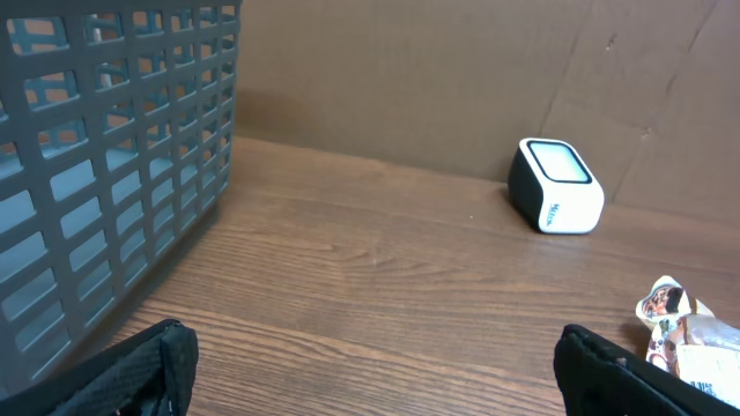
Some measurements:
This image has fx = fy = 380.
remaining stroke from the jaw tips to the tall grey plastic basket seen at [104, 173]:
12 centimeters
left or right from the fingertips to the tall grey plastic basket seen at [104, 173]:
left
